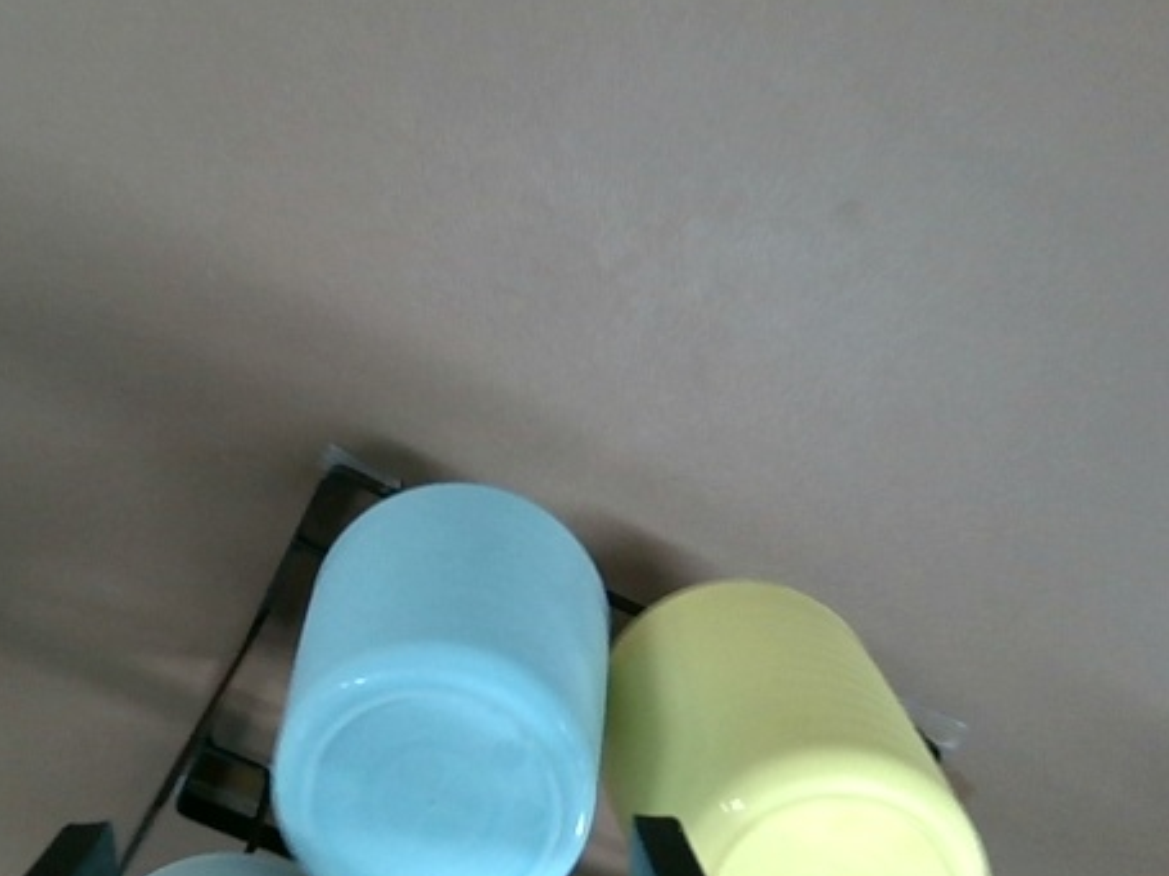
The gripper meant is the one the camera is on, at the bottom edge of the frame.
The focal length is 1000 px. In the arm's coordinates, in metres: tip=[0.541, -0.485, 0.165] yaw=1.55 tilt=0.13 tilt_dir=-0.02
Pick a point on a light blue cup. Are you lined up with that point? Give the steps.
Light blue cup: at (435, 769)
Spot straight below the gripper: (386, 757)
Error right in the picture ≈ 0.009 m
Error up in the picture ≈ -0.003 m
Picture right, in the arm's axes = (cos(yaw), sin(yaw)) = (cos(1.55), sin(1.55)) = (0.021, 1.000)
Picture up, in the arm's axes = (-sin(yaw), cos(yaw)) = (-1.000, 0.021)
Move = error right · picture right + error up · picture up = 0.009 · (0.021, 1.000) + (-0.003) · (-1.000, 0.021) = (0.003, 0.009) m
Goal = tip + move = (0.541, -0.485) + (0.003, 0.009) = (0.544, -0.476) m
Length of the move = √(0.003² + 0.009²) = 0.009 m
Lined up (within 0.02 m)? 0.009 < 0.02, so yes
